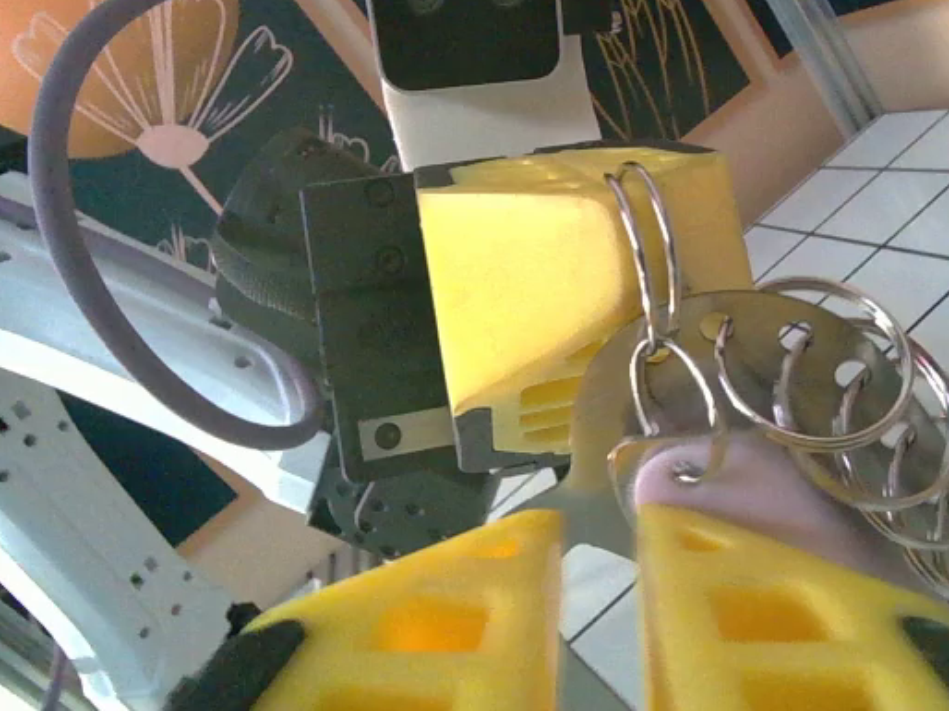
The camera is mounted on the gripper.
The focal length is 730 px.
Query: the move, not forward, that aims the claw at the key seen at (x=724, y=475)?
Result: right: 1.4 centimetres, up: 1.3 centimetres
